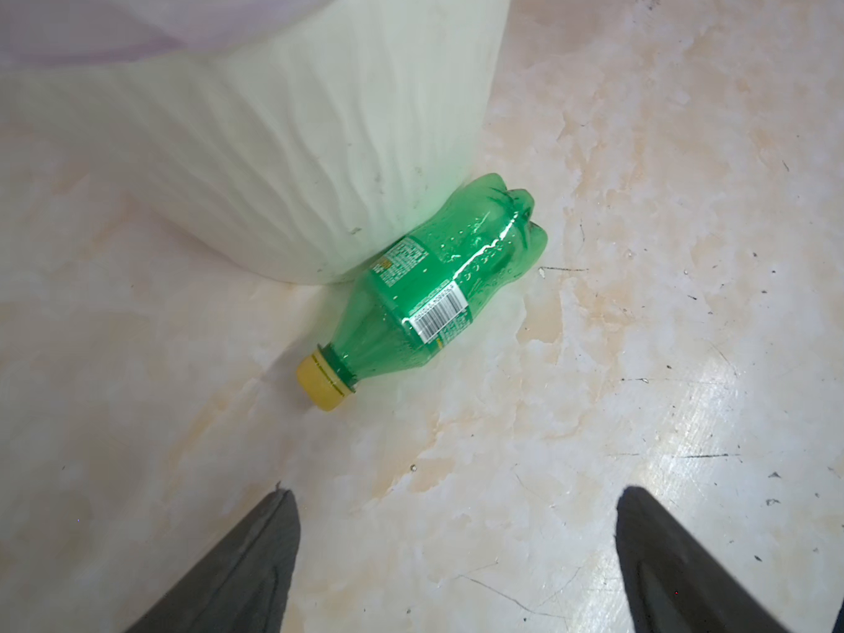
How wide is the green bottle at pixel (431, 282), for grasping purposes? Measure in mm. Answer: Approx. 57 mm
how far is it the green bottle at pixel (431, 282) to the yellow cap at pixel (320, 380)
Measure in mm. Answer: Approx. 74 mm
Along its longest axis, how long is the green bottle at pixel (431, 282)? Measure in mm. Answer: Approx. 158 mm
